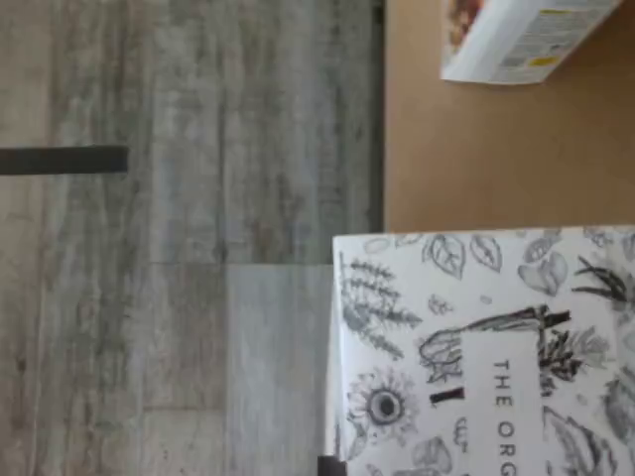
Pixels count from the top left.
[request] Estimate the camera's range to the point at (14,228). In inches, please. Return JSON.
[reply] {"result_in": 16.1}
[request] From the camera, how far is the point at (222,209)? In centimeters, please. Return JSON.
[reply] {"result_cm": 41.2}
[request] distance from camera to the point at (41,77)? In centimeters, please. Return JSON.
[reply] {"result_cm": 42.0}
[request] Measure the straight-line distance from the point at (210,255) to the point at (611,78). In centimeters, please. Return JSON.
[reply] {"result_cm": 27.1}
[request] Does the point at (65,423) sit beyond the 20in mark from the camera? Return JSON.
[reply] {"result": false}
